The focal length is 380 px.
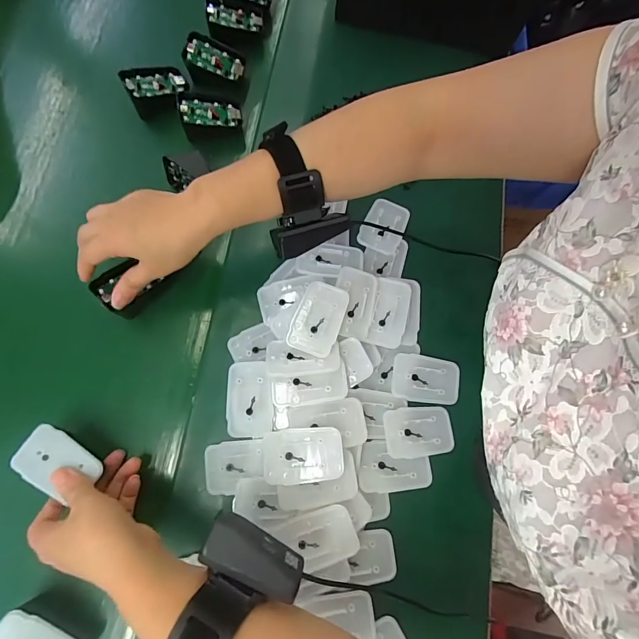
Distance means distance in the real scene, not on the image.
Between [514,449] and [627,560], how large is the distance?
76 mm

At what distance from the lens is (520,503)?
225 mm

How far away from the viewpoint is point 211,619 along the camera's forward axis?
236mm

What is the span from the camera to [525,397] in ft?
0.822

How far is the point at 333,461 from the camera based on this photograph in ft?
1.078

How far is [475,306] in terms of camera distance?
16.31 inches

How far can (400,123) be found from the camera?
0.947 ft

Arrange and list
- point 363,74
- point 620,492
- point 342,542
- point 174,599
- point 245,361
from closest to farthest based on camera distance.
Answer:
1. point 620,492
2. point 174,599
3. point 342,542
4. point 245,361
5. point 363,74

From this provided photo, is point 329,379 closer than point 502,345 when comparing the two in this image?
No

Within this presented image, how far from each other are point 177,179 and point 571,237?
38.0cm

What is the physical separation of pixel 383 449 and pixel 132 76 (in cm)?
48.6

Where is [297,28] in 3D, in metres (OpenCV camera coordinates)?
(-0.027, -0.363, 0.476)

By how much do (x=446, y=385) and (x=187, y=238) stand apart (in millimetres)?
277

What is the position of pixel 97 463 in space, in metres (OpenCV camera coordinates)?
(-0.192, 0.124, 0.330)

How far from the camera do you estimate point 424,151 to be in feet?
0.959

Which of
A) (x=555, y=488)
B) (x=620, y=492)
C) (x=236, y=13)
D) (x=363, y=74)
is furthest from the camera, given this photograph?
(x=363, y=74)

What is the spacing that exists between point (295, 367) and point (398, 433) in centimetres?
11.5

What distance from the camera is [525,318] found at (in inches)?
9.66

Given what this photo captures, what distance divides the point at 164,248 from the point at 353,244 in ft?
0.629

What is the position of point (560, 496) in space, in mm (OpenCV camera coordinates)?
(133, 98, 211)

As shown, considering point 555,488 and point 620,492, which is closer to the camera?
point 620,492

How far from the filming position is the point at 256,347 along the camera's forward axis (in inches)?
15.02
